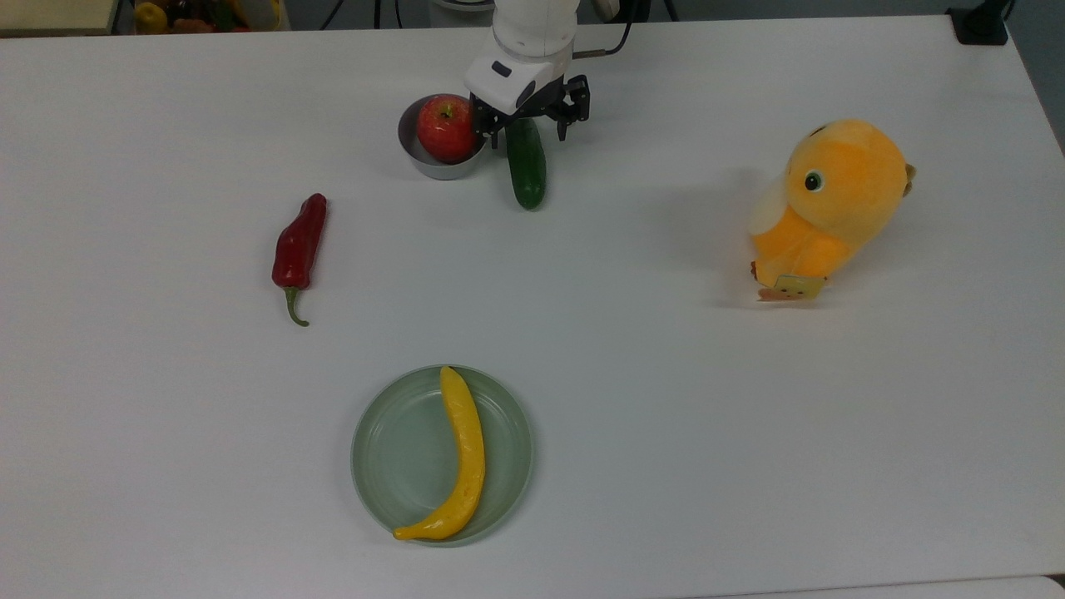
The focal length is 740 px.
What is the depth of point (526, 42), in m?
0.746
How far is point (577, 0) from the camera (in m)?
0.719
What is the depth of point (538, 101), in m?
0.844
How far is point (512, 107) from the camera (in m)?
0.772
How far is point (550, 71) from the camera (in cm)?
78.3
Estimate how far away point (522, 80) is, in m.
0.766
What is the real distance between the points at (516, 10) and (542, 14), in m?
0.026
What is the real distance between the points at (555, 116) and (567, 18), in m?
0.188
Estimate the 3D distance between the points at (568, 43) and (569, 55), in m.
0.022
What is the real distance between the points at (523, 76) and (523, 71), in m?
0.004
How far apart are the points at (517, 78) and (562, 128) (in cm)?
19.4
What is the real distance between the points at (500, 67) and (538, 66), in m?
0.040
